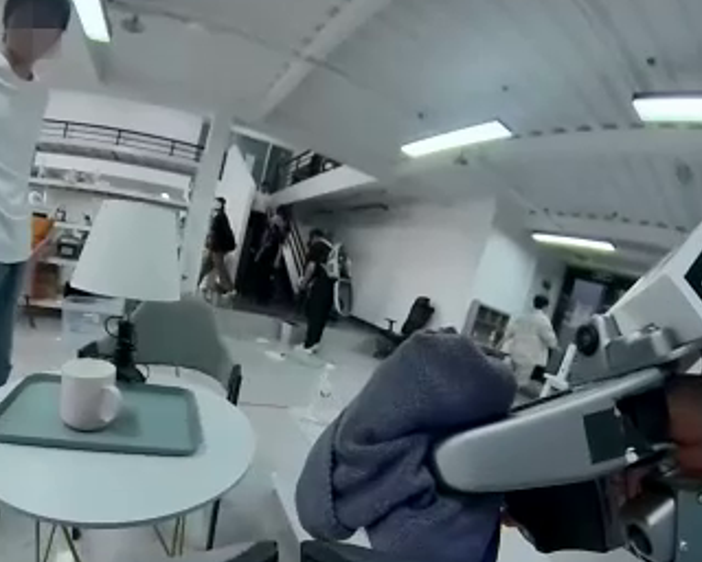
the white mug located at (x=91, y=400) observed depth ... 35.7 cm
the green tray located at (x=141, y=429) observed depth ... 41.7 cm
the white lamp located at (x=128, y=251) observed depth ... 50.2 cm
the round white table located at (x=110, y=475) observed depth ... 29.5 cm
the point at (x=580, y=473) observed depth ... 10.3 cm
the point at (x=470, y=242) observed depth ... 492.7 cm
